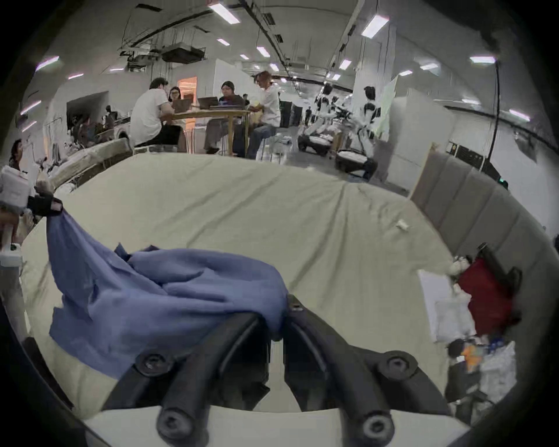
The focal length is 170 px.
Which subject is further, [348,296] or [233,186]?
[233,186]

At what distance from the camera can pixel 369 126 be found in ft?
6.71

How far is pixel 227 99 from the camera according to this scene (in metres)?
1.46

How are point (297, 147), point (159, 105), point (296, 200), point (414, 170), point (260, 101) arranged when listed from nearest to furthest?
point (296, 200), point (159, 105), point (260, 101), point (414, 170), point (297, 147)

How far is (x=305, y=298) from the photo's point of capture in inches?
10.85

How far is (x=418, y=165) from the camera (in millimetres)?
2033

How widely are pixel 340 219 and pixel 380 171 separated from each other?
2.92 meters

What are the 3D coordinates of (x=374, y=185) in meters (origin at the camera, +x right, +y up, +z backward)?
(1.522, 0.619, -2.340)

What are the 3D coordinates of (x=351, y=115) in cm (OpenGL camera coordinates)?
(105.8, 159.3, -195.8)

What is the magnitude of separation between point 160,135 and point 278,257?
191.2cm

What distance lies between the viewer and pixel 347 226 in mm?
469

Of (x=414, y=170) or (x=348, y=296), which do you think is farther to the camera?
(x=414, y=170)

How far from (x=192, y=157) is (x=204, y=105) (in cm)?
133.6

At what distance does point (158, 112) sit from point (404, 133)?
3324 millimetres

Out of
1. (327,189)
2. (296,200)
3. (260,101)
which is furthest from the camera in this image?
(260,101)

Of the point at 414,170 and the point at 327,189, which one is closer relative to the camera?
the point at 327,189

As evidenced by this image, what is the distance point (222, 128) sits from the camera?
6.541 ft

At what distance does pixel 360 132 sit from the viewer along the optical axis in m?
2.18

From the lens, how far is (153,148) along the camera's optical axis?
1305mm

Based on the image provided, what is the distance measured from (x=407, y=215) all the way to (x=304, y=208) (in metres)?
0.51

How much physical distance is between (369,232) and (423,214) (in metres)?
0.51

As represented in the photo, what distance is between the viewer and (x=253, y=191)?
0.56 meters

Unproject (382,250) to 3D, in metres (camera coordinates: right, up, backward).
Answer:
(0.287, -0.075, -0.402)
